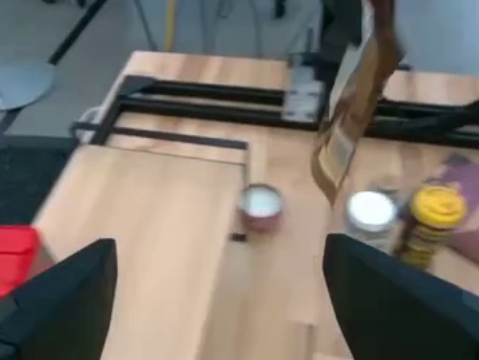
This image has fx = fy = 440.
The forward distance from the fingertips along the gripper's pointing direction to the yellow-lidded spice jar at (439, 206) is 32.1 centimeters.
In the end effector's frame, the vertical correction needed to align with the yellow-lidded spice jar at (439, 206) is 12.7 centimeters down.
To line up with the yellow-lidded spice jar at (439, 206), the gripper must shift right.
